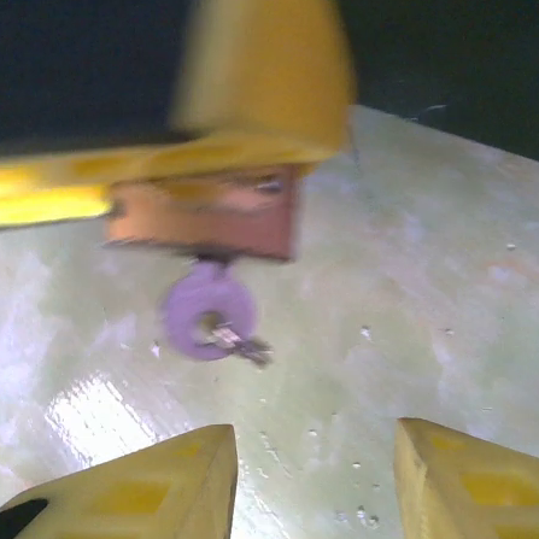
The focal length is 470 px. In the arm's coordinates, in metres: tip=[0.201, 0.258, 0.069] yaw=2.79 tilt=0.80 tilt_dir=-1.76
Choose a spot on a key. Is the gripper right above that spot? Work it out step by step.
Key: pixel (206, 314)
Spot straight below the gripper: (345, 439)
Error right in the picture ≈ -0.013 m
Error up in the picture ≈ 0.021 m
Picture right, in the arm's axes = (cos(yaw), sin(yaw)) = (cos(2.79), sin(2.79)) = (-0.939, 0.344)
Picture up, in the arm's axes = (-sin(yaw), cos(yaw)) = (-0.344, -0.939)
Move = error right * picture right + error up * picture up = -0.013 * (-0.939, 0.344) + 0.021 * (-0.344, -0.939) = (0.005, -0.024) m
Target = tip + move = (0.201, 0.258) + (0.005, -0.024) = (0.206, 0.234) m
Distance to move = sqrt(0.005^2 + (-0.024)^2) = 0.025 m
Lined up (within 0.02 m)? 0.025 >= 0.02, so no
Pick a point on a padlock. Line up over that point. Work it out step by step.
Padlock: pixel (206, 217)
Spot straight below the gripper: (345, 439)
Error right in the picture ≈ -0.010 m
Error up in the picture ≈ 0.034 m
Picture right, in the arm's axes = (cos(yaw), sin(yaw)) = (cos(2.79), sin(2.79)) = (-0.939, 0.344)
Picture up, in the arm's axes = (-sin(yaw), cos(yaw)) = (-0.344, -0.939)
Move = error right * picture right + error up * picture up = -0.010 * (-0.939, 0.344) + 0.034 * (-0.344, -0.939) = (-0.002, -0.035) m
Target = tip + move = (0.201, 0.258) + (-0.002, -0.035) = (0.199, 0.223) m
Distance to move = sqrt((-0.002)^2 + (-0.035)^2) = 0.035 m
Lined up before the move (within 0.02 m)? 0.035 >= 0.02, so no
